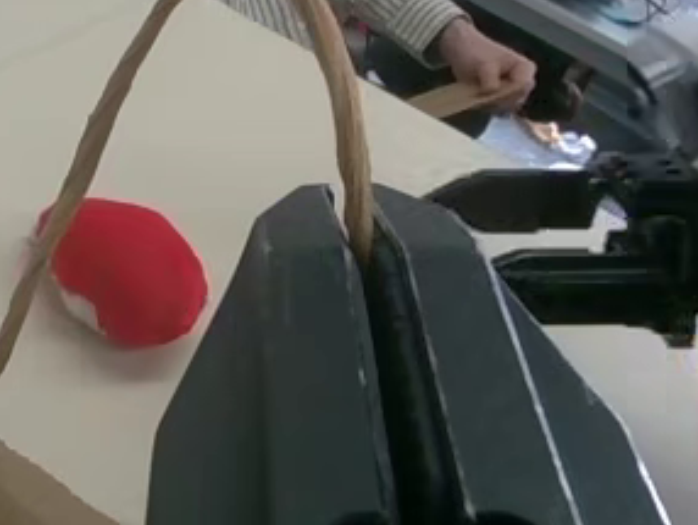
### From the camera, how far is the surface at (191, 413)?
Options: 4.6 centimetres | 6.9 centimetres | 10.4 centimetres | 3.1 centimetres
6.9 centimetres

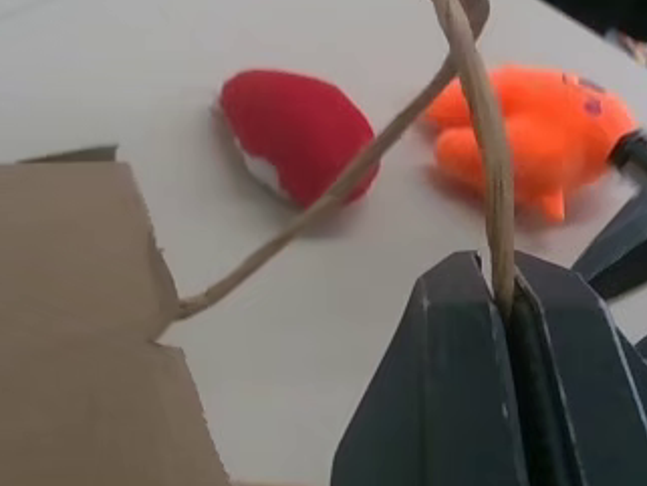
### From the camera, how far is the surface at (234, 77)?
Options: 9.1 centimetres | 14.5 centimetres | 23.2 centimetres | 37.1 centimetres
37.1 centimetres

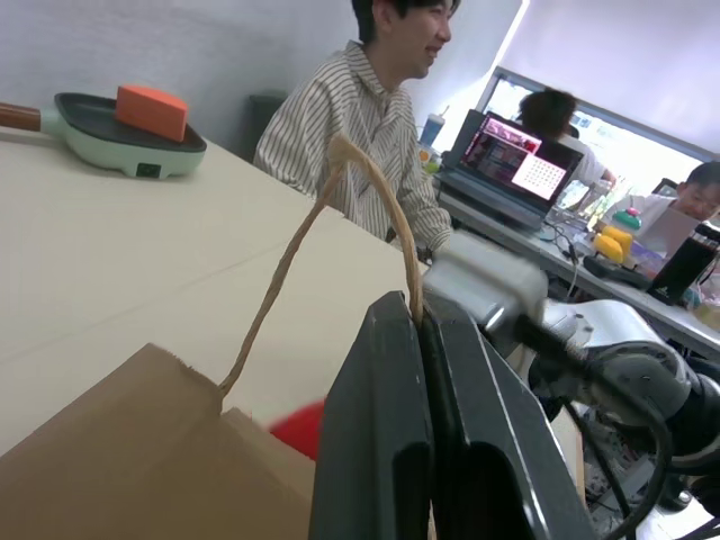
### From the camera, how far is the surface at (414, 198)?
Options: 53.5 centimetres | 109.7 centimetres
109.7 centimetres

